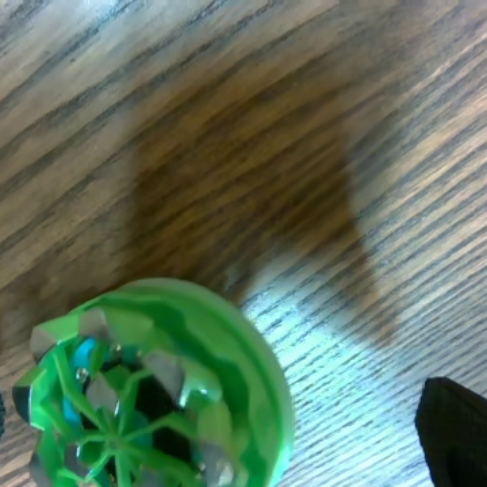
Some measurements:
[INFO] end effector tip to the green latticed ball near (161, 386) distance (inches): 1
